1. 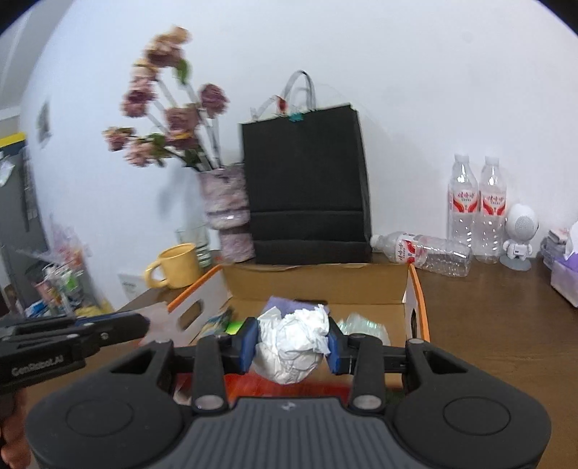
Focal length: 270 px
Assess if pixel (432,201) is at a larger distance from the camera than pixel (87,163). no
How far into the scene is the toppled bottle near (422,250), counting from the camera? 473 millimetres
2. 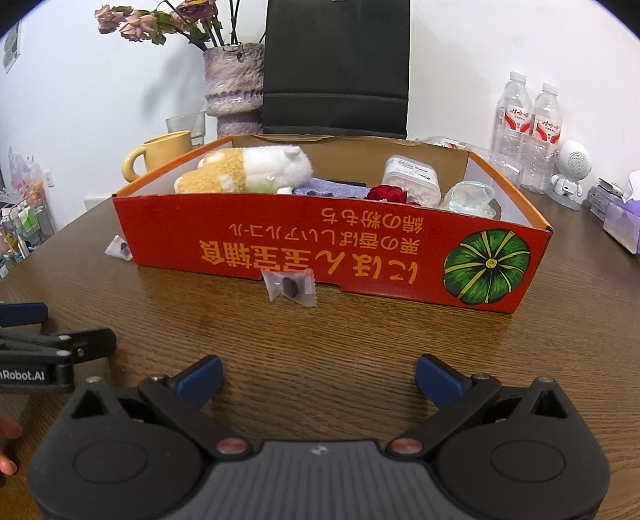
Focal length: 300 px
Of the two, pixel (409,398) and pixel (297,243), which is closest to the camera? pixel (409,398)
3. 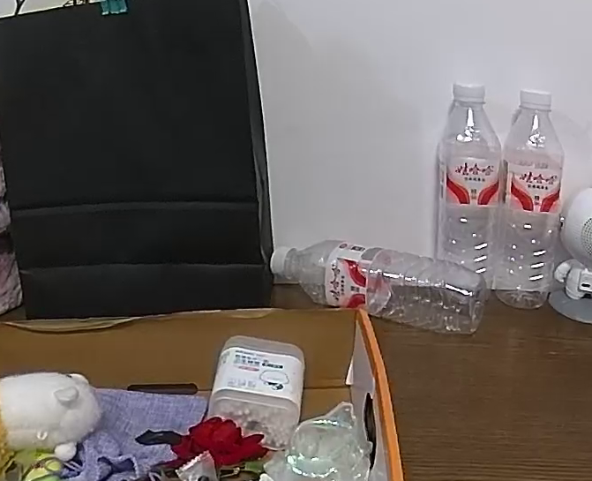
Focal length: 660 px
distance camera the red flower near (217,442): 403 millimetres
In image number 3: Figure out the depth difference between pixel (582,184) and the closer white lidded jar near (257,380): 231 millimetres
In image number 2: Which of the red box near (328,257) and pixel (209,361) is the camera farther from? the red box near (328,257)
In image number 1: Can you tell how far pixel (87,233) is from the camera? 1245 millimetres
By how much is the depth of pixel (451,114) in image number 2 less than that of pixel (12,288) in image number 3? 230 millimetres
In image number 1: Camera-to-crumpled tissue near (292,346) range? 117 millimetres
